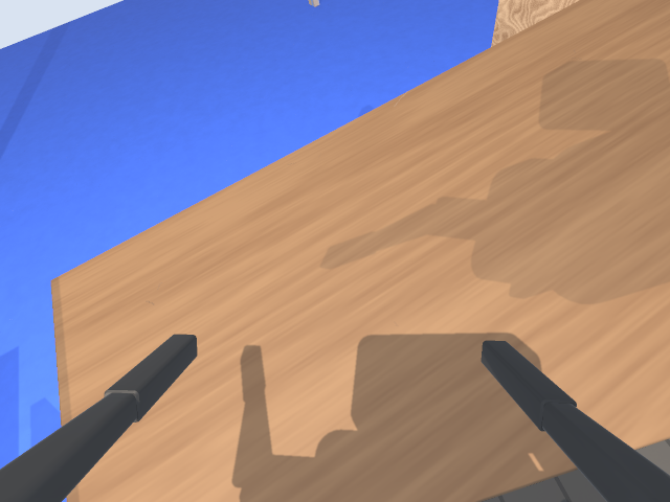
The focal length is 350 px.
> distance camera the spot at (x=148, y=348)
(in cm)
20.6cm
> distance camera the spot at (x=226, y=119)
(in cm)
176.5cm
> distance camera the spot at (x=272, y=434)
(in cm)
16.7cm
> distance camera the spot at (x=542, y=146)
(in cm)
24.4cm
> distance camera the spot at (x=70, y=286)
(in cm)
24.6cm
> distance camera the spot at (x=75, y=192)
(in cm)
162.5cm
